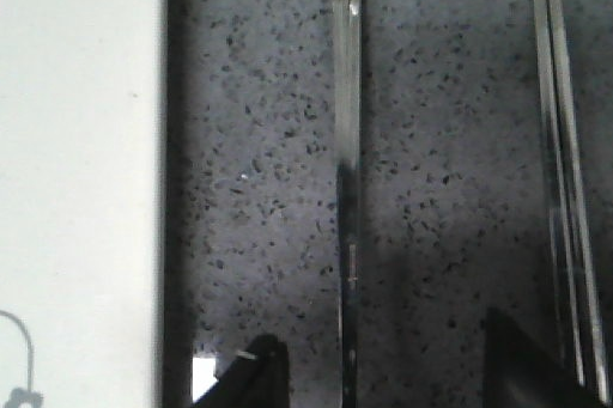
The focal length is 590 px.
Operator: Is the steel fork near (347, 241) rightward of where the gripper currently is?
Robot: no
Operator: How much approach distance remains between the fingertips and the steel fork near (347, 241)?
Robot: approximately 5.8 centimetres
